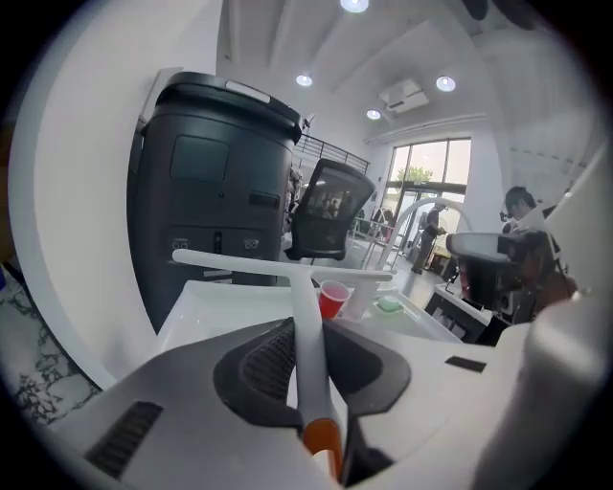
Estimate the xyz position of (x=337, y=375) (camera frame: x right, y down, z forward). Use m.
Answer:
(0.020, 0.085, 0.075)

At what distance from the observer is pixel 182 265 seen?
1.203ft

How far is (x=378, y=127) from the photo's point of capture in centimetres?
473.8

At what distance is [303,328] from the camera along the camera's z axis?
95 millimetres

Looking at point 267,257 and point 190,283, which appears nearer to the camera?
point 190,283

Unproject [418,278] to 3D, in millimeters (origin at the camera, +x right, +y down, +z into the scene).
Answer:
(2459, 702, 2682)

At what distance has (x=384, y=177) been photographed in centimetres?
509.0

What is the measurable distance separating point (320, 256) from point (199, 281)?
29.73 inches

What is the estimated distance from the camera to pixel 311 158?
195.47 inches

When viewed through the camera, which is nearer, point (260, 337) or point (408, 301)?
point (260, 337)

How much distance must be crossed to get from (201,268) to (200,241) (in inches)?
3.57

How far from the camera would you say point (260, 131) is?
1.239 ft

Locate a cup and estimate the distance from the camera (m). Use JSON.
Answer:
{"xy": [331, 299], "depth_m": 0.303}

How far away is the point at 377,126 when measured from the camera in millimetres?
4758

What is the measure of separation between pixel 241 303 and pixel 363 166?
6.955 meters

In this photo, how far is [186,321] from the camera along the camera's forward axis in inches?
8.04

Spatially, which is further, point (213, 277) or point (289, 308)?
point (213, 277)

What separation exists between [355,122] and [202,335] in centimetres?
718.6
